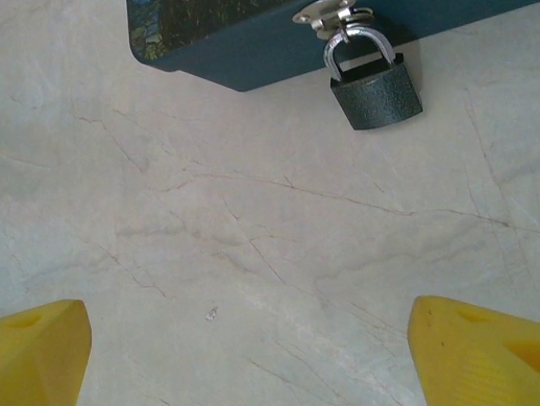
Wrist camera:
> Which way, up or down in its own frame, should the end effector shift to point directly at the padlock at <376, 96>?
up
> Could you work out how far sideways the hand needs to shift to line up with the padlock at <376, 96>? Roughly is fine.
6cm right
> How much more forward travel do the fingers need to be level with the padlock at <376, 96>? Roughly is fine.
10cm
